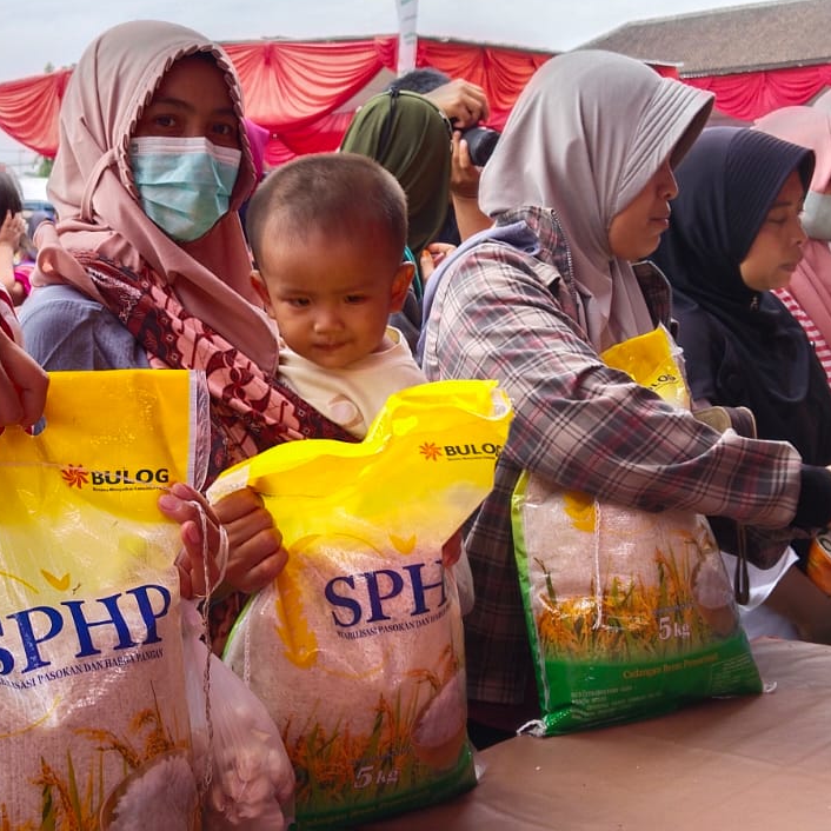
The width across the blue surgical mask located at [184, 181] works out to 0.15m.
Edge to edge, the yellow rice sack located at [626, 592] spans 0.23m.
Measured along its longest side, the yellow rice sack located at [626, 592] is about 0.41m.
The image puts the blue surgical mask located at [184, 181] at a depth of 1.85m.
